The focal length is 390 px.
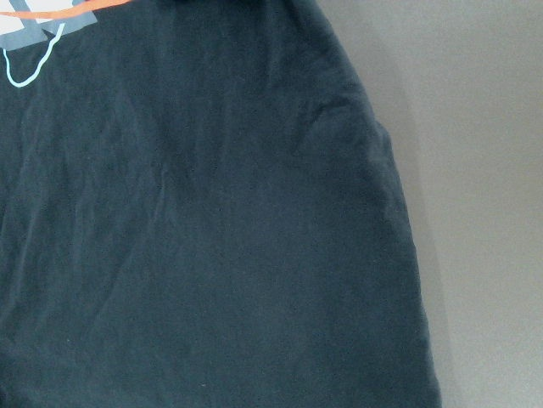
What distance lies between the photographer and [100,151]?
304 millimetres

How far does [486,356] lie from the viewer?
247 mm

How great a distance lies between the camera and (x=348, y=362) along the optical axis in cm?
26.5

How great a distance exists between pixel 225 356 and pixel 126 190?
0.146 metres

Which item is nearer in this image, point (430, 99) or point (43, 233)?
point (430, 99)

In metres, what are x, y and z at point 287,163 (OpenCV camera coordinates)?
(0.010, -0.026, 0.261)

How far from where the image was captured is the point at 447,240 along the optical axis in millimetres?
243

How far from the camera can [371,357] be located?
260 millimetres

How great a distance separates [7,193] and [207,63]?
218mm

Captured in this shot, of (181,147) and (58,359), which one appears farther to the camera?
(58,359)

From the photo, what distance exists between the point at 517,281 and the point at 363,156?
119 mm

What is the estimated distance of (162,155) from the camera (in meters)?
0.288

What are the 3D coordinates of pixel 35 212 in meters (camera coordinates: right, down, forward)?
(-0.202, 0.008, 0.333)

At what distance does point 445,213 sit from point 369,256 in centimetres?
5.3

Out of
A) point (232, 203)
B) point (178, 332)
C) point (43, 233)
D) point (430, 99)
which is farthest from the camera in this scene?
point (43, 233)

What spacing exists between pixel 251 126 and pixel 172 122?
6.0 centimetres

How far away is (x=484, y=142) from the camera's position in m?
0.229

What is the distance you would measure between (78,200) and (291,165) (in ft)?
0.592

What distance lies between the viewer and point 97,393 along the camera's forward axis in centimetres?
33.4

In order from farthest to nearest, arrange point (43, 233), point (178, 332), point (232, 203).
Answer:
point (43, 233), point (178, 332), point (232, 203)

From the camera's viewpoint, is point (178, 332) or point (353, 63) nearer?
point (353, 63)

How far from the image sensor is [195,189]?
0.284m

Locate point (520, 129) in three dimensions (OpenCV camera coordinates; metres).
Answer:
(0.141, -0.042, 0.223)
